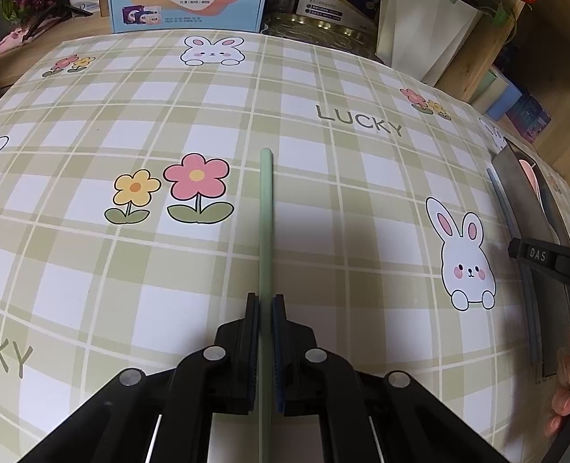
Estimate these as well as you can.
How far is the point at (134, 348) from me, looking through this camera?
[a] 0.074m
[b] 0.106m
b
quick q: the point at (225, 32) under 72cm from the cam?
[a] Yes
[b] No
a
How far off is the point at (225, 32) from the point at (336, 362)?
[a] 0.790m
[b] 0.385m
b
